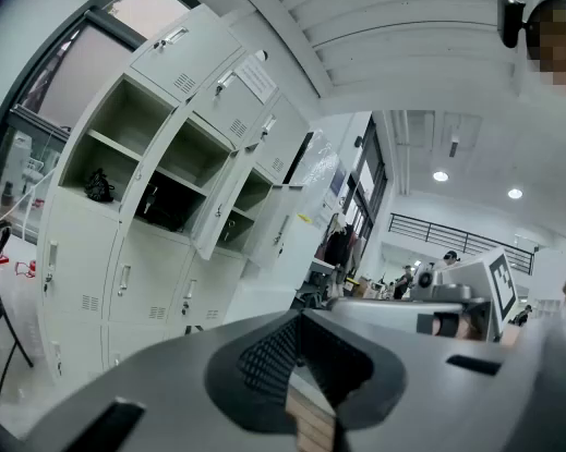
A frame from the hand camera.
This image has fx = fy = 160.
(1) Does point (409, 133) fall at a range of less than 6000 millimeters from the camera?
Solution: Yes
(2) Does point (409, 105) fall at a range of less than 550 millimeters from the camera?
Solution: No
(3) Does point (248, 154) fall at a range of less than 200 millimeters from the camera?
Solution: No
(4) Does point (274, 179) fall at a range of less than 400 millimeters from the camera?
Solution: No
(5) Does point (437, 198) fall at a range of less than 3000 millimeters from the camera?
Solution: No
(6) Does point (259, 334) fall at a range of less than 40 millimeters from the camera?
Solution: No
